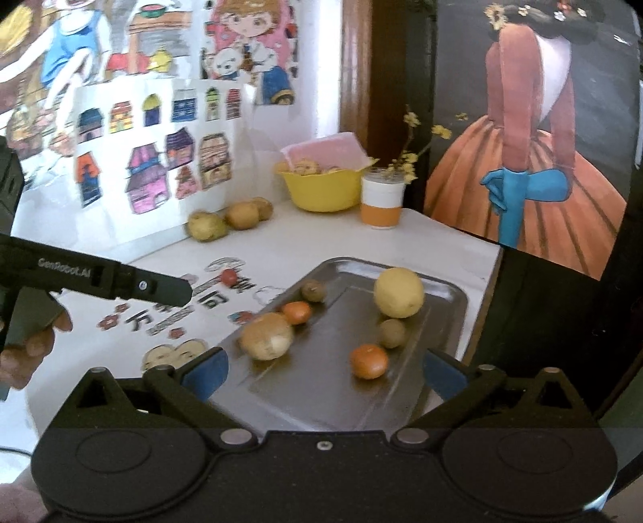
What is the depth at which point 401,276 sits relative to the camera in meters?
0.316

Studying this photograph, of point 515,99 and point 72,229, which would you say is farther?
point 515,99

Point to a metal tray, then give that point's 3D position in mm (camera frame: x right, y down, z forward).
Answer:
(442, 300), at (149, 30, 358)

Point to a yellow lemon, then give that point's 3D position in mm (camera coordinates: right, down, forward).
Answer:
[399, 293], at (78, 17, 308)

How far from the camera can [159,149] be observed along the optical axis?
1.297 ft

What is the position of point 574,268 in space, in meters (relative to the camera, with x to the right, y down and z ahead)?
(0.703, -0.023, 0.625)

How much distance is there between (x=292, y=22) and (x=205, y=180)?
426 millimetres

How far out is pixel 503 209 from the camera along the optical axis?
2.303 ft

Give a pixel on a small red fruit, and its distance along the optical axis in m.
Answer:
[229,276], 0.382 m

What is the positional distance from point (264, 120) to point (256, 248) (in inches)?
11.66

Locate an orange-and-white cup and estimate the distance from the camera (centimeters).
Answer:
[381,199], 53.2 centimeters

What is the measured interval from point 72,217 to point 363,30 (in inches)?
27.19

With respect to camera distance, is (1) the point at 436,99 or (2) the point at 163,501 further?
(1) the point at 436,99

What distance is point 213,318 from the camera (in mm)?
330

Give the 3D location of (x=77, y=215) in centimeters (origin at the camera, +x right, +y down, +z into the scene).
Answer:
(-36.8, -9.1, 32.9)

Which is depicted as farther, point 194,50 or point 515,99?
point 515,99

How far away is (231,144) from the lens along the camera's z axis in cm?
52.1

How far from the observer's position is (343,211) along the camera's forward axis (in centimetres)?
64.0

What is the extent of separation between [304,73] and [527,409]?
0.753 meters

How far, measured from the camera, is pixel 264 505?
37 mm

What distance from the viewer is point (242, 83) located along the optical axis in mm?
477

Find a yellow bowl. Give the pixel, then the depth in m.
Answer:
(326, 189), 0.561 m
